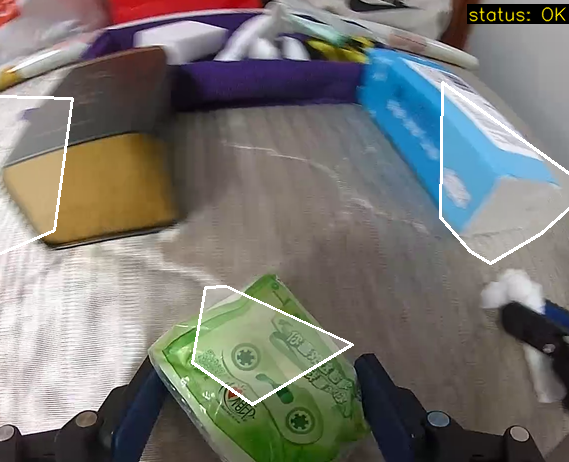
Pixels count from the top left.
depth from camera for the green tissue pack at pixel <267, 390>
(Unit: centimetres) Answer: 8.4 cm.
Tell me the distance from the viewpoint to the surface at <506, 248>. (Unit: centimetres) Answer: 18.0 cm.
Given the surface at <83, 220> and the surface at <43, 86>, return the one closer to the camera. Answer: The surface at <83, 220>.
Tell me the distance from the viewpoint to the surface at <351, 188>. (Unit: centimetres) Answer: 18.7 cm.
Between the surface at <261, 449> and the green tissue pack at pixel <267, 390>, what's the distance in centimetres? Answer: 1.9 cm.
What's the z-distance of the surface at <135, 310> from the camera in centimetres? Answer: 12.3 cm.
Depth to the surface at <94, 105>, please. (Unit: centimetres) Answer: 11.3 cm.
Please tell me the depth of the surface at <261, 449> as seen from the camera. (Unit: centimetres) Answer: 7.4 cm.
